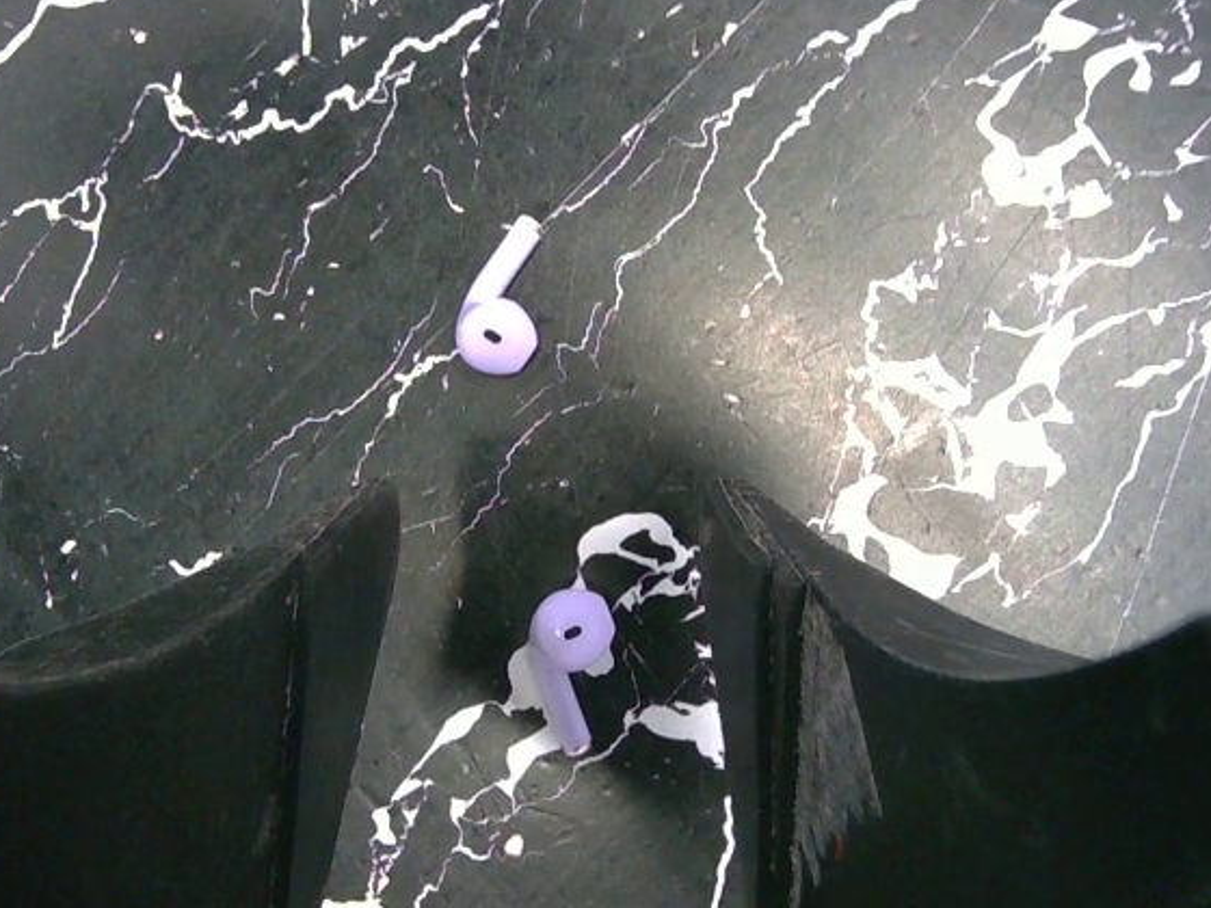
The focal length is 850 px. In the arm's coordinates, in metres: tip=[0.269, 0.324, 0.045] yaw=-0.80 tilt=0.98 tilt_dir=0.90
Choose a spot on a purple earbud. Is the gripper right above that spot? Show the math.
Purple earbud: at (571, 628)
Spot straight below the gripper: (576, 490)
Error right in the picture ≈ 0.000 m
Error up in the picture ≈ -0.027 m
Picture right, in the arm's axes = (cos(yaw), sin(yaw)) = (cos(-0.80), sin(-0.80)) = (0.697, -0.717)
Picture up, in the arm's axes = (-sin(yaw), cos(yaw)) = (0.717, 0.697)
Move = error right · picture right + error up · picture up = 0.000 · (0.697, -0.717) + (-0.027) · (0.717, 0.697) = (-0.019, -0.019) m
New position = tip + move = (0.269, 0.324) + (-0.019, -0.019) = (0.250, 0.305) m
Length of the move = √((-0.019)² + (-0.019)²) = 0.027 m
Lined up (within 0.02 m)? 0.027 ≥ 0.02, so no
